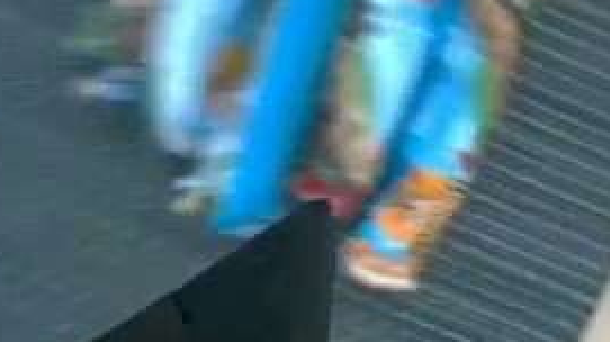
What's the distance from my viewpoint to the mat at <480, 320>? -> 30.3 cm
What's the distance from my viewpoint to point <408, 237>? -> 27.2 cm
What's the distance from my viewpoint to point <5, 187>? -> 32.2 cm
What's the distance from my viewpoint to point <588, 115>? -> 27.8 cm
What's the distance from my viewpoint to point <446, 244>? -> 29.8 cm
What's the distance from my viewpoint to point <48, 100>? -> 31.1 cm
